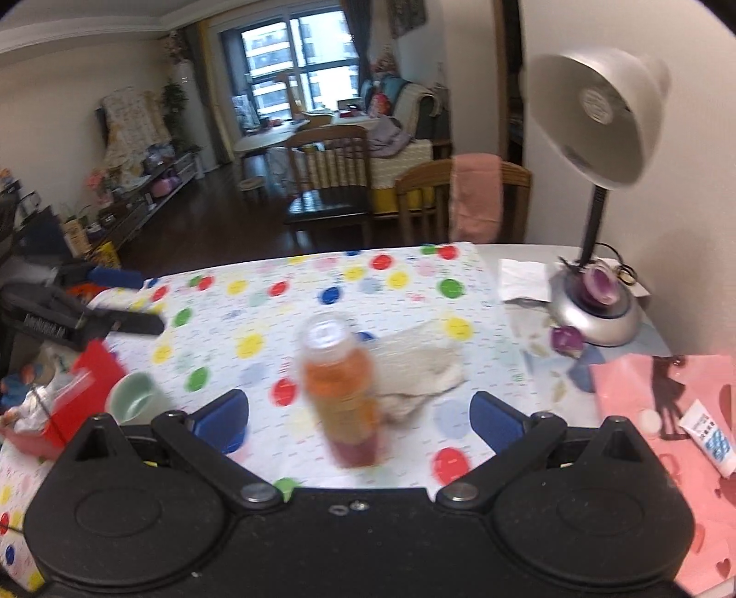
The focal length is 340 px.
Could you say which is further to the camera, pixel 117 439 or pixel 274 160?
pixel 274 160

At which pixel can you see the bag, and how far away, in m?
(423, 367), 0.411 m

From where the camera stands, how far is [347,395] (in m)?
0.254

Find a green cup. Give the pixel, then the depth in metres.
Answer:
[134, 402], 0.393 metres

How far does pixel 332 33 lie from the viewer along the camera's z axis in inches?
135.38

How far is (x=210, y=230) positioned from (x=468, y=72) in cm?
228.9

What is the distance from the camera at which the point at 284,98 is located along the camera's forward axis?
403.7 centimetres

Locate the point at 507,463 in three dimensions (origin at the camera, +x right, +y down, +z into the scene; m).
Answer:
(0.032, 0.032, 0.065)

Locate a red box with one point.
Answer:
(87, 382)

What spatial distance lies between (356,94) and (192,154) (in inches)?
92.48

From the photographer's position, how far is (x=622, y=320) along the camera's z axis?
0.394 m

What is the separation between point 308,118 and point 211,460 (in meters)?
4.522

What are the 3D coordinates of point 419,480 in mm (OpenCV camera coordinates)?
(60, 169, 321)

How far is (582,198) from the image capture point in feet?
2.184

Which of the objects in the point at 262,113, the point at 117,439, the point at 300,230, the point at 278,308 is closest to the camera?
the point at 117,439

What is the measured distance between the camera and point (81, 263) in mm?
199

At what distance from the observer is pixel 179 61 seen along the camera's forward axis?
311.4 cm

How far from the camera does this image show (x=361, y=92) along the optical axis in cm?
371.2

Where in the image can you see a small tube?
[709,437]

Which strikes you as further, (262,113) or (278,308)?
(262,113)

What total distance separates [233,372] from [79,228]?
2.650m
